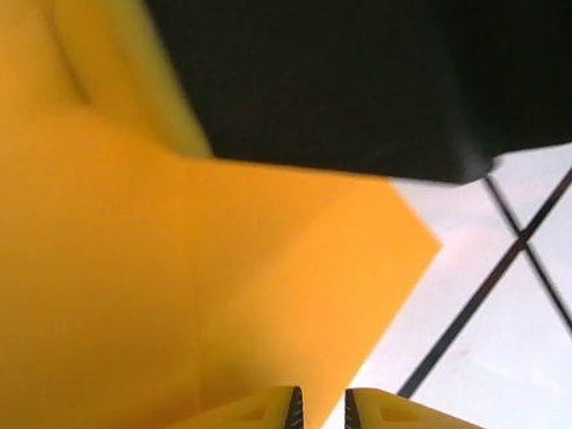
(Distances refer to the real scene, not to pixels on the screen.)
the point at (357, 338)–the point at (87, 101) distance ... 7.5 centimeters
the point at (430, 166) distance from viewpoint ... 5.9 centimeters
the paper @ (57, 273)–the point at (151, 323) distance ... 1.9 centimeters
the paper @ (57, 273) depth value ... 9.1 centimeters
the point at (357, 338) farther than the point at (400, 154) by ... 5.9 centimeters
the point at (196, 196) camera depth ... 10.5 centimeters
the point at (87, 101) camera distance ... 9.7 centimeters
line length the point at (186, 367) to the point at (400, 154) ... 6.3 centimeters
